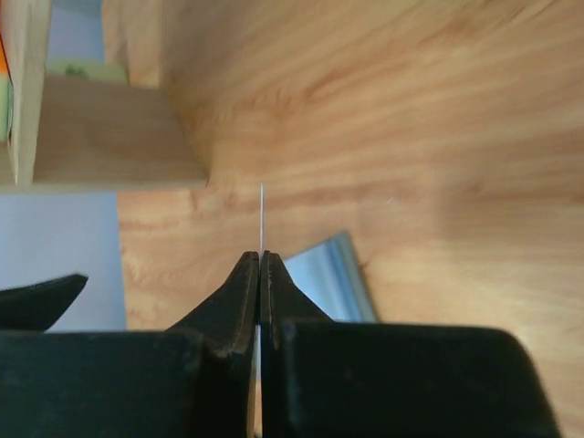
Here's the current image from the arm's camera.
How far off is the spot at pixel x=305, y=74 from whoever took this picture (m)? 0.358 m
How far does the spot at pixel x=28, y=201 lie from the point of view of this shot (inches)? 27.3 in
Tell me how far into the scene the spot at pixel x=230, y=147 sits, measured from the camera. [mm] 455 mm
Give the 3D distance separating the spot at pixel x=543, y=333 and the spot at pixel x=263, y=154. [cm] 28.0 cm
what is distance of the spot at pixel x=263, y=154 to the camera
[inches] 16.1 in
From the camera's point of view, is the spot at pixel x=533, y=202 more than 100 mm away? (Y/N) Y
